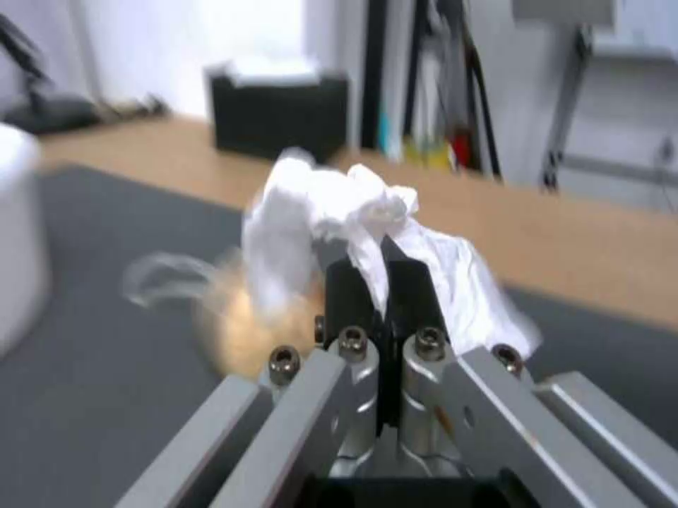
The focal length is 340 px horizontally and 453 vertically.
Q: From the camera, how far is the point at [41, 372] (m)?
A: It's about 0.243 metres away.
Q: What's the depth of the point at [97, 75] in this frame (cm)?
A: Looks like 77.7 centimetres.
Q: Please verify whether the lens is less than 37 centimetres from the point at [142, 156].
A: no
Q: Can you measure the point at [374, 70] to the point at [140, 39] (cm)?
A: Just about 50.6 centimetres.
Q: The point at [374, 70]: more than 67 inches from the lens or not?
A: no
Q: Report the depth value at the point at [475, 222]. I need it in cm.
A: I'd say 44.8 centimetres.
